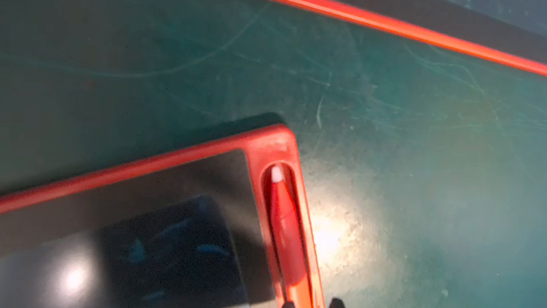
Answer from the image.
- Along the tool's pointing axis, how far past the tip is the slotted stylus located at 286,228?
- ~1.0 cm
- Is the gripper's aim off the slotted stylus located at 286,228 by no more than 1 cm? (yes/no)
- no
